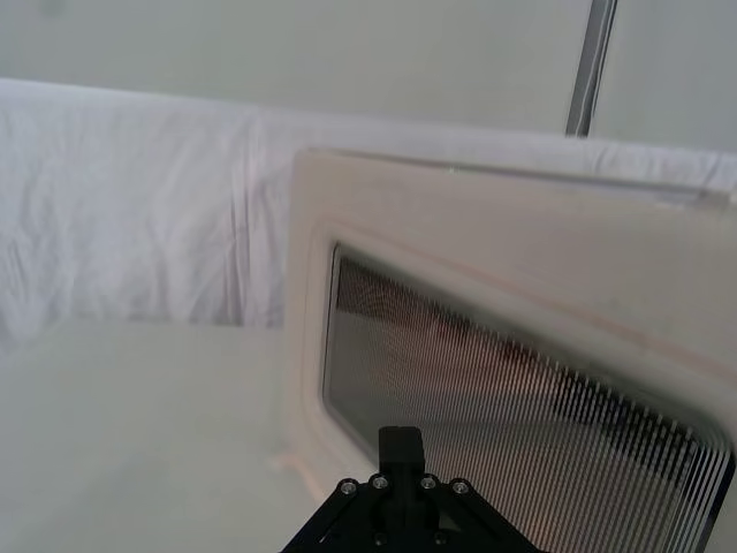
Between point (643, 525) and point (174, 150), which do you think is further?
point (174, 150)

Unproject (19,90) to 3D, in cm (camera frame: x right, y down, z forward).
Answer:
(-47.7, -25.4, 61.3)

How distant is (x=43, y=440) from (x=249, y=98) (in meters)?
0.65

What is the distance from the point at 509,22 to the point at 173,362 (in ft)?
2.72

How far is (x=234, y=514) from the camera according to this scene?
1.089 feet

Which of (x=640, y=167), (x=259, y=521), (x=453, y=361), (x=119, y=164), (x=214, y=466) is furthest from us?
(x=640, y=167)

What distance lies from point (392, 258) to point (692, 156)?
729mm

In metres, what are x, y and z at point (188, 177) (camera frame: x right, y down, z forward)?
(-0.263, -0.143, 0.652)

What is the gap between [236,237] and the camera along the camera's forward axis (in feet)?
2.23

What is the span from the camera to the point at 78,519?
0.32 meters

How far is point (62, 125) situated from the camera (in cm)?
62.1

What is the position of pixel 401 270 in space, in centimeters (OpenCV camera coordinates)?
(1.6, -0.4, 24.1)

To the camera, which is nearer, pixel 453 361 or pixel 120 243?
pixel 453 361

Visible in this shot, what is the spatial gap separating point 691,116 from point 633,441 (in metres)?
1.03

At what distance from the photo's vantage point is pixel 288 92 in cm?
84.5

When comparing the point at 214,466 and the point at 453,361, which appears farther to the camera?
the point at 214,466

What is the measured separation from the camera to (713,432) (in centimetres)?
13.6

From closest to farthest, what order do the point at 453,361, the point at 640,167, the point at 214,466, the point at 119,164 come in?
the point at 453,361 < the point at 214,466 < the point at 119,164 < the point at 640,167

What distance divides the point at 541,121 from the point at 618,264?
2.851ft

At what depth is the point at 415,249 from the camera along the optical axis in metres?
0.23

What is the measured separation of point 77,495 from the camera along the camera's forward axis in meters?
0.34

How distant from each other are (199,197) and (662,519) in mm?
646

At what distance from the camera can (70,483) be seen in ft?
1.14
